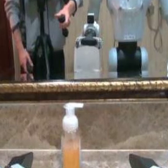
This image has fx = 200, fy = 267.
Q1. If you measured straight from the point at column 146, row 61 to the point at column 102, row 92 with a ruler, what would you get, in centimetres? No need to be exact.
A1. My estimate is 65 centimetres.

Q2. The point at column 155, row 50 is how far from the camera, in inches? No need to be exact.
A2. 88 inches from the camera.

